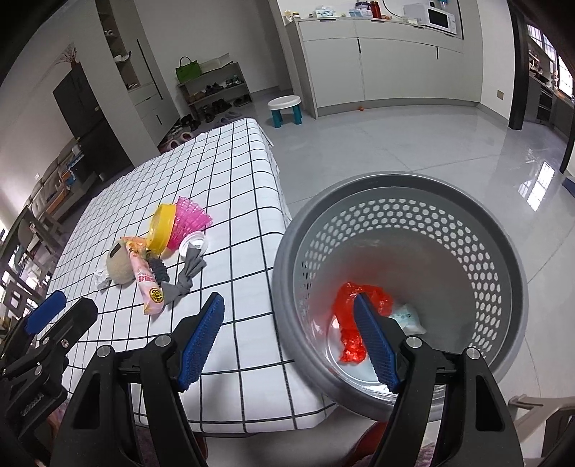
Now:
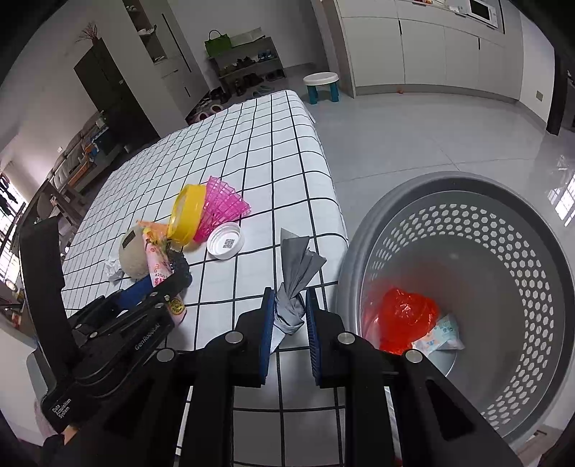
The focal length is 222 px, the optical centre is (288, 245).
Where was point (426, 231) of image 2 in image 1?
[362, 226]
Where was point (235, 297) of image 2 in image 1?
[202, 287]
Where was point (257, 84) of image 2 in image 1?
[225, 110]
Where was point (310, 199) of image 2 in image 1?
[258, 209]
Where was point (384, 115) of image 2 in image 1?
[344, 133]
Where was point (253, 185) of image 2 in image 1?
[215, 202]
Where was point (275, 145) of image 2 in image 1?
[234, 168]
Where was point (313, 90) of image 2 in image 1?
[277, 114]
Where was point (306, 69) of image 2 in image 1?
[271, 93]
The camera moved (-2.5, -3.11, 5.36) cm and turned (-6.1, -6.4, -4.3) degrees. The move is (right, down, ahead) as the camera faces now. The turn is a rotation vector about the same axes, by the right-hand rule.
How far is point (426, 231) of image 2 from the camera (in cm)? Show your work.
Match in image 1: (362, 226)
Lens distortion: too large to triangulate
Estimated depth ≈ 22.2 cm
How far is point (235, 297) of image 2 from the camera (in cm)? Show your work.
Match in image 1: (202, 287)
Lens distortion: too large to triangulate
Estimated depth ≈ 18.7 cm
